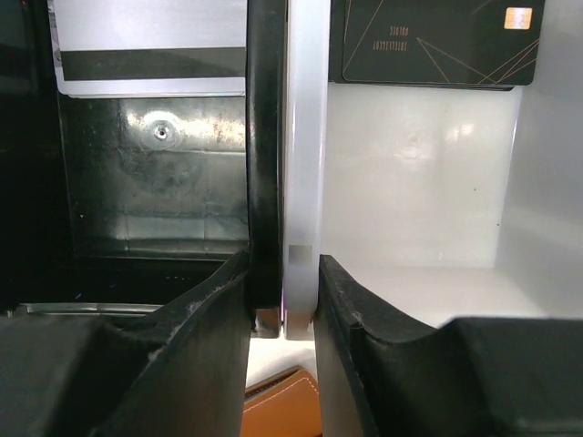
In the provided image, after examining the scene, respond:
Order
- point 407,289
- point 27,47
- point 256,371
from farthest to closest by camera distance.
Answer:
point 256,371
point 407,289
point 27,47

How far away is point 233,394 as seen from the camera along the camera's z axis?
10.2 centimetres

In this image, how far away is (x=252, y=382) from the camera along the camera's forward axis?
0.22 metres

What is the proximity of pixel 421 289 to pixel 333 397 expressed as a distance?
0.11 meters

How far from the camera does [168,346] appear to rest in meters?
0.05

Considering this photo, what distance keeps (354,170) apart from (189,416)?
0.467ft

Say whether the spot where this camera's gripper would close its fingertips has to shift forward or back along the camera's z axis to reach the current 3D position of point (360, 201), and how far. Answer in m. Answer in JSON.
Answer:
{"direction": "forward", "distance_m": 0.036}

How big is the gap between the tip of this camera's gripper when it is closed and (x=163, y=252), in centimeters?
6.8

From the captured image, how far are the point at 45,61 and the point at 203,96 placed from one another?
71mm

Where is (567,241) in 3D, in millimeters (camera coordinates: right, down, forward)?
(128, 10, 163)

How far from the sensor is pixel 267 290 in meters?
0.11

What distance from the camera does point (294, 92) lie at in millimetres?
90

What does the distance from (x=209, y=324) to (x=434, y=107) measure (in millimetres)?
156

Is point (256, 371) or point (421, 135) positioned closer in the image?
point (421, 135)

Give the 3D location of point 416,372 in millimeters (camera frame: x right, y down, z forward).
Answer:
(15, 19, 43)

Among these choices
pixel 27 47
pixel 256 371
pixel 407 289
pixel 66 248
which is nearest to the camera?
pixel 27 47

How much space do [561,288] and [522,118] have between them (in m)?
0.09

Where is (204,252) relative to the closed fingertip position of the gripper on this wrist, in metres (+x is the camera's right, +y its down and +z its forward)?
(-0.042, -0.002, 0.029)

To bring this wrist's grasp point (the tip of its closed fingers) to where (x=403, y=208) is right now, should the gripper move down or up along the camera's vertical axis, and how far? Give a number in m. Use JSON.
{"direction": "up", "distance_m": 0.025}

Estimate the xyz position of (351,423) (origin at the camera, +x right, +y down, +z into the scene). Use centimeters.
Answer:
(1.2, 4.3, 7.4)

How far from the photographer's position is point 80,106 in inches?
6.40

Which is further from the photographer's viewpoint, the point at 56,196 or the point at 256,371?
the point at 256,371

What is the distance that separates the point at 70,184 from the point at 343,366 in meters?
0.16

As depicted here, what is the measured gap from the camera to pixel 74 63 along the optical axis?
15.7cm

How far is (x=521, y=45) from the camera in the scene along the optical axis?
162 mm

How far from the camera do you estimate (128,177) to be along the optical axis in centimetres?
17.1
